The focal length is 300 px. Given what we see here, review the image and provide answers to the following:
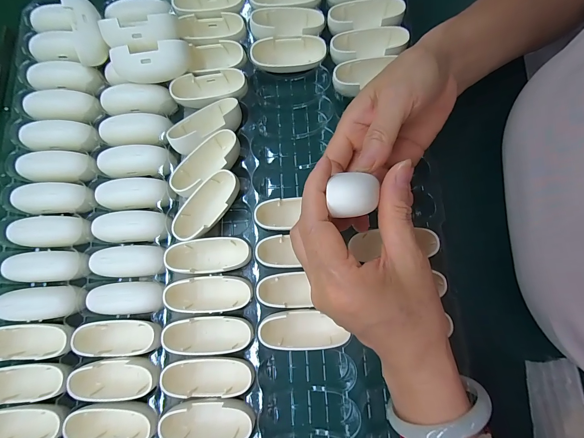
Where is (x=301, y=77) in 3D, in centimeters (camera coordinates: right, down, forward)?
(0.9, -13.9, 29.4)

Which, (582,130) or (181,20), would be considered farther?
(181,20)

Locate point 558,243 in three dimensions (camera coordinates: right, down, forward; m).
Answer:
(0.178, 0.016, 0.200)

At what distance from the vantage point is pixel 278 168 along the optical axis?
0.929 feet

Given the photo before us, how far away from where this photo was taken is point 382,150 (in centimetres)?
19.9

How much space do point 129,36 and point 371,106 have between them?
8.79 inches

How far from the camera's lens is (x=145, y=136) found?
27.9 centimetres

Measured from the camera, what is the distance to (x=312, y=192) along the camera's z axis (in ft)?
0.532

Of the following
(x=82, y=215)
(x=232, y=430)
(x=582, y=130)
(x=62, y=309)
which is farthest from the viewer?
(x=82, y=215)

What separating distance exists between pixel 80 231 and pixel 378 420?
0.302 meters

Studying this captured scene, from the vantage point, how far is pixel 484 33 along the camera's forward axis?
0.749 feet

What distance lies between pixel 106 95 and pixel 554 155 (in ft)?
1.202

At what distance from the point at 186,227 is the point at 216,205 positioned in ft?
0.105

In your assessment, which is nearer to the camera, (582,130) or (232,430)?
(582,130)

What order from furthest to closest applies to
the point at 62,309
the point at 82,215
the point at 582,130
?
the point at 82,215 > the point at 62,309 > the point at 582,130

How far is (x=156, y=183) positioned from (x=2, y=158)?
14.9cm

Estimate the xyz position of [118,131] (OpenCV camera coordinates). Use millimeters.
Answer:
(-159, -80, 273)

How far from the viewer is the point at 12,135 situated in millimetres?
278

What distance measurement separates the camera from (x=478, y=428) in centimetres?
16.3

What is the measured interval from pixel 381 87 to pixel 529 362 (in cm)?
25.0

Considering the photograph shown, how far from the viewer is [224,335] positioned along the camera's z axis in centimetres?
24.8

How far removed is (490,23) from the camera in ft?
0.753

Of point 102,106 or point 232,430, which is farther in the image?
point 102,106
